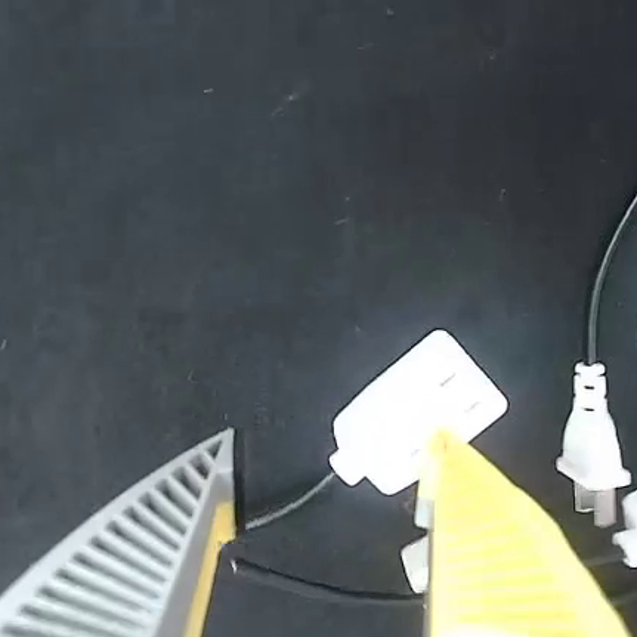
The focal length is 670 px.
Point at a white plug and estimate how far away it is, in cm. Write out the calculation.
Position in the image: (590, 458)
Opposite edges: (573, 390), (606, 525)
Size in pixels = sqrt((606 - 573)^2 + (525 - 390)^2) = 139 px
Real size ≈ 4.4 cm
Distance from the camera = focal length * real size / size in pixels = 670 * 4.4 / 139 = 21.2 cm
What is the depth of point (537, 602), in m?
0.08
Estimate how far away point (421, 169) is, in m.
0.20
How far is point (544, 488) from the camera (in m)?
0.23
